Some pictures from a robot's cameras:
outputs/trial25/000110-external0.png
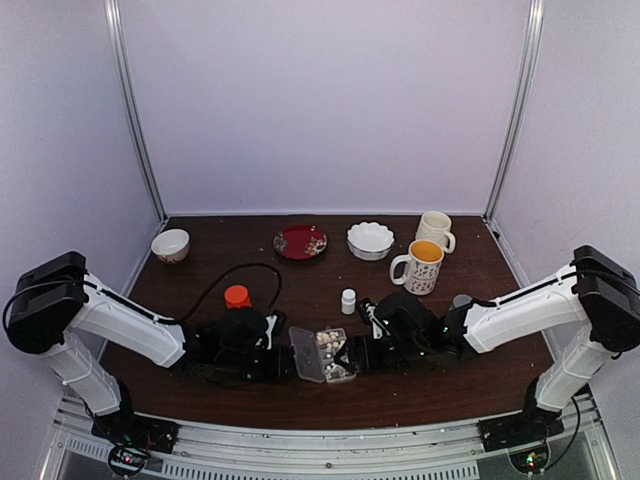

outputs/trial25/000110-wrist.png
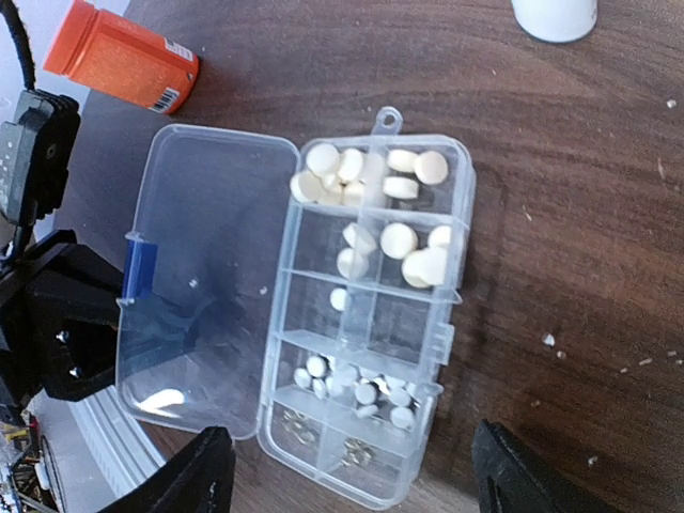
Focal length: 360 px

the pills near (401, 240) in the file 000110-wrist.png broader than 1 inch no
